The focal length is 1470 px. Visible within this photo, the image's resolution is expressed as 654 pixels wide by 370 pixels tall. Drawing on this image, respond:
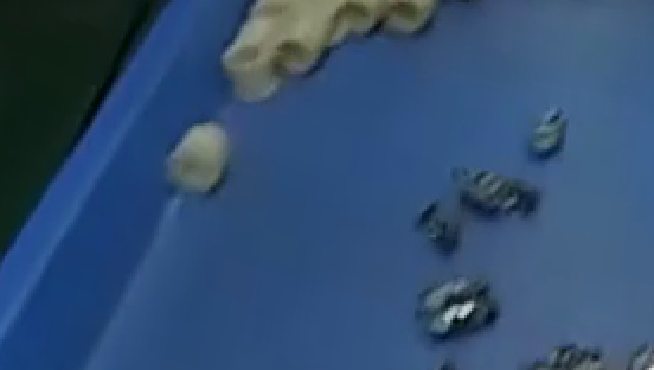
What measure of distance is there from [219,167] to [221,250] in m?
0.04

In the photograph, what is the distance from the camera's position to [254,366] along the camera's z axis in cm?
52.7

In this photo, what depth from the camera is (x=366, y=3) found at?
26.35 inches

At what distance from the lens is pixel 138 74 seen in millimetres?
604

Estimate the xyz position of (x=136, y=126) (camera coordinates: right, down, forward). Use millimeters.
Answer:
(-74, -22, 581)

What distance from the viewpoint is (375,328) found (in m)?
0.52

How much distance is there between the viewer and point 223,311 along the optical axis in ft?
1.78

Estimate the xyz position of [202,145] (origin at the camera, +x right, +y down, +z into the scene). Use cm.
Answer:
(-4.9, -1.5, 59.1)

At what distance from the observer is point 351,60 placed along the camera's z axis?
2.163ft

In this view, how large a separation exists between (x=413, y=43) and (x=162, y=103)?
13.0 cm

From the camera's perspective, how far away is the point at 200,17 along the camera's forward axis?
0.64 metres

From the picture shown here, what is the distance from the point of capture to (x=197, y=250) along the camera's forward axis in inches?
22.19

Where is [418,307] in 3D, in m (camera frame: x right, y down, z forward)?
(0.031, 0.042, 0.503)

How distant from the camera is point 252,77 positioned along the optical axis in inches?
25.05
